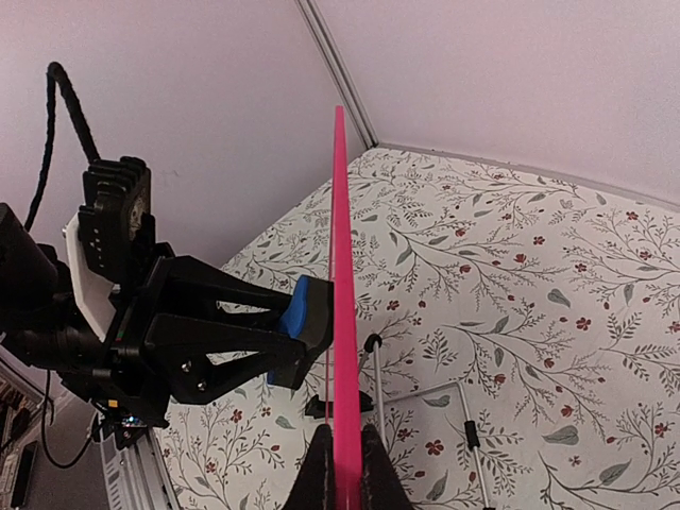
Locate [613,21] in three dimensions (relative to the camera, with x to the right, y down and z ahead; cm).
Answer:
(33.1, -28.1, 29.0)

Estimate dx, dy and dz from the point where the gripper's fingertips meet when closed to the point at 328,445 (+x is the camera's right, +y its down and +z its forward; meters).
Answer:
(-0.005, -0.005, -0.013)

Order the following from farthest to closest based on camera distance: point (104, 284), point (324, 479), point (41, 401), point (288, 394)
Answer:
point (41, 401), point (288, 394), point (104, 284), point (324, 479)

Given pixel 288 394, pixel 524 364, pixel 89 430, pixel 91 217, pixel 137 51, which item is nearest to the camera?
pixel 91 217

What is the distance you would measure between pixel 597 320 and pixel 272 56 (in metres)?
0.758

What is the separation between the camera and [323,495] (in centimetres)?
6.1

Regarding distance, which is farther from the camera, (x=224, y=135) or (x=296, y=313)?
(x=224, y=135)

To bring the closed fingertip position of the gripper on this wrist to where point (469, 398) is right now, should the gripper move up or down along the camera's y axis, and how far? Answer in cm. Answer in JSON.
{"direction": "down", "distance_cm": 9.2}

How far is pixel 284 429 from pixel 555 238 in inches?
16.22

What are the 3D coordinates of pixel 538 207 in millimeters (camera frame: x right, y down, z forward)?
(284, -65, 469)

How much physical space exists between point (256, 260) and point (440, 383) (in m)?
0.440

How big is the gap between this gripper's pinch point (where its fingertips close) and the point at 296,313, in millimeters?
94

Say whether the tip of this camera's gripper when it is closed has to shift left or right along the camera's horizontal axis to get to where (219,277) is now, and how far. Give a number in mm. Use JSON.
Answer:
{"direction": "left", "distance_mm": 71}

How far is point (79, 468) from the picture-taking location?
17.21 inches

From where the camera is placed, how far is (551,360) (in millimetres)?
309

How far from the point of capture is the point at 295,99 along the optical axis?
766 mm

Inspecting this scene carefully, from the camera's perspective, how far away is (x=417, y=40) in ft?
1.848

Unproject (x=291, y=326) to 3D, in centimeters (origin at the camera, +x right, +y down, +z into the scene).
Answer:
(-2.6, 3.8, 18.3)

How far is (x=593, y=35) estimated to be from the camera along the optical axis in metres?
0.325

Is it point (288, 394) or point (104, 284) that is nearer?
point (104, 284)

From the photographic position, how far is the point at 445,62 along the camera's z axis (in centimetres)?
55.3

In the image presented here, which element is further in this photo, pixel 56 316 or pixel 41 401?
pixel 41 401

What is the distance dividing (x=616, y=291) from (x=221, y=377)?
1.304 ft

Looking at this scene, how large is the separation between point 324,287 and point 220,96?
2.081 ft

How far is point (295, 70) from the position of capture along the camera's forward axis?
742 mm

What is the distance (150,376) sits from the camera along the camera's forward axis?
165mm

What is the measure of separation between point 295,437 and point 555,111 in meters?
0.564
